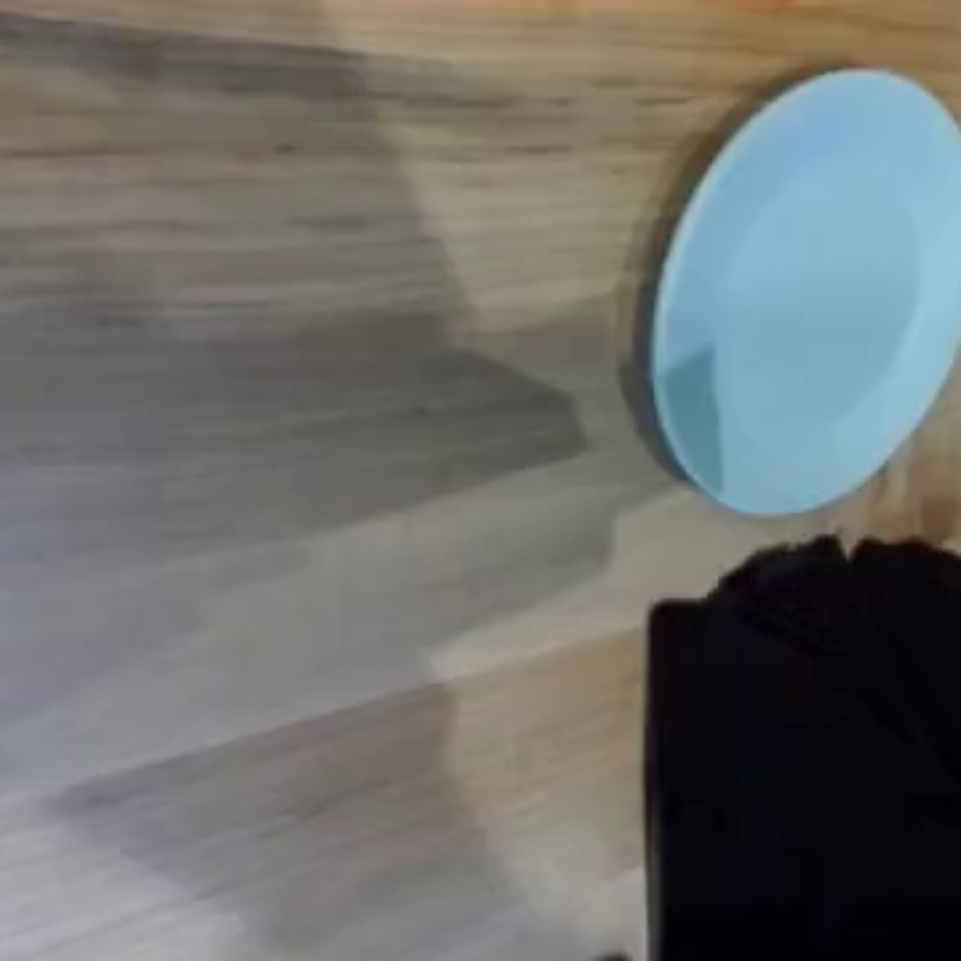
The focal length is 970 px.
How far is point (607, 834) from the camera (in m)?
0.294
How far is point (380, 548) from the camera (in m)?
0.210
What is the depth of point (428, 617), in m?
0.225
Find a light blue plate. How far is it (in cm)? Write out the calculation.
Location: (826, 249)
Opposite edges: (721, 500), (909, 84)
Apparent span = √((909 − 721)² + (500 − 84)²) = 457 px
True span ≈ 11.3 cm
Depth = focal length × true span ÷ apparent span = 970 × 11.3 ÷ 457 = 24.0 cm
